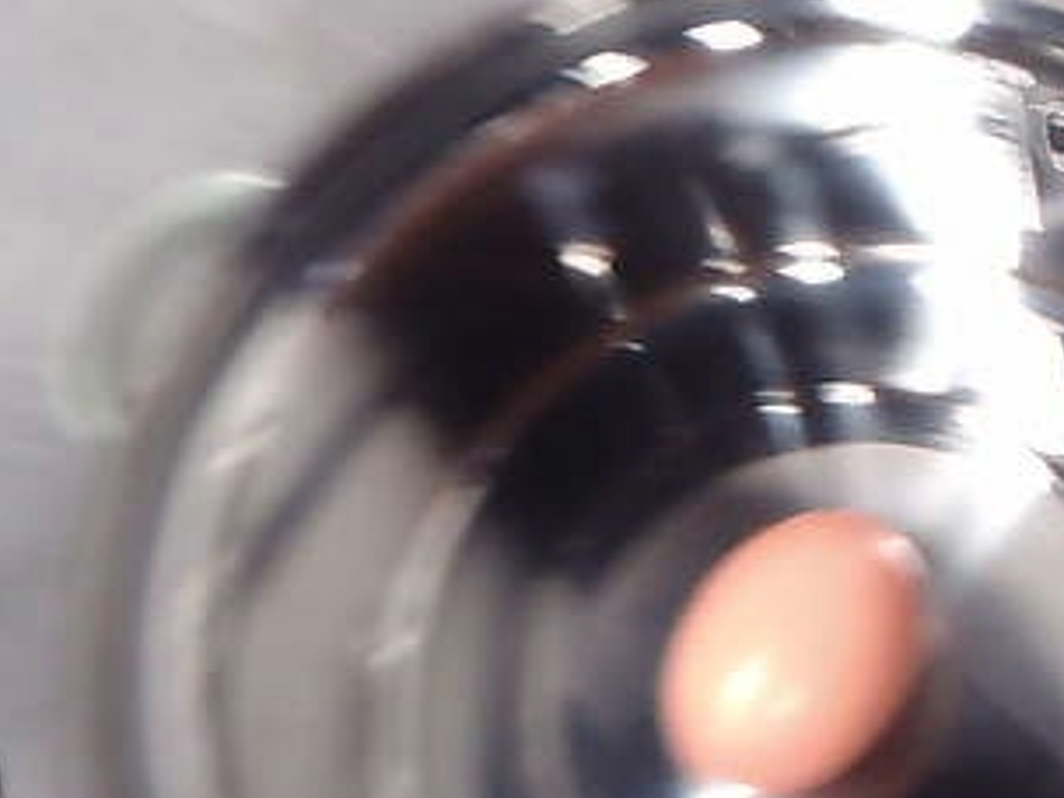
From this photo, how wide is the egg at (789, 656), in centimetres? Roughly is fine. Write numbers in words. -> Four centimetres.
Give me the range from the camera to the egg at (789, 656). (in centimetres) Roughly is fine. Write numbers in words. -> Twenty-nine centimetres.
